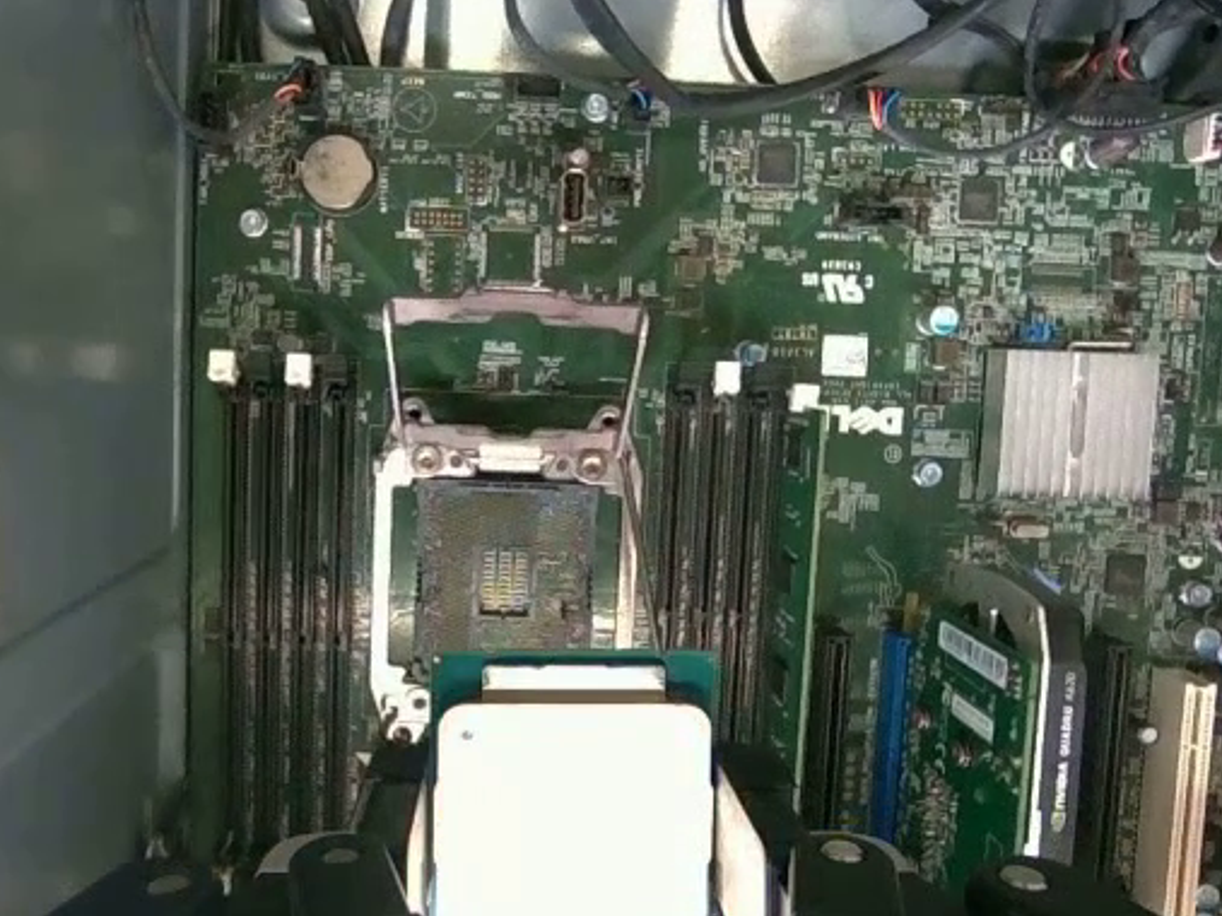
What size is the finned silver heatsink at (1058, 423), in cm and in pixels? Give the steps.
True span ≈ 4.6 cm
Opposite edges: (985, 422), (1154, 426)
Apparent span = √((1154 − 985)² + (426 − 422)²) = 169 px
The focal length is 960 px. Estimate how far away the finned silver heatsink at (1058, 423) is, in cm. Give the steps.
Depth = focal length × true span / apparent span = 960 × 4.6 / 169 = 26.1 cm
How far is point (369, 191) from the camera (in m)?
0.267
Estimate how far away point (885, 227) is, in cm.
27.2
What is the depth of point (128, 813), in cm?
25.3
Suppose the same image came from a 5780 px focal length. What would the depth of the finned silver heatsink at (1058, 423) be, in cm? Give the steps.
Depth = focal length × true span / apparent span = 5780 × 4.6 / 169 = 157.3 cm
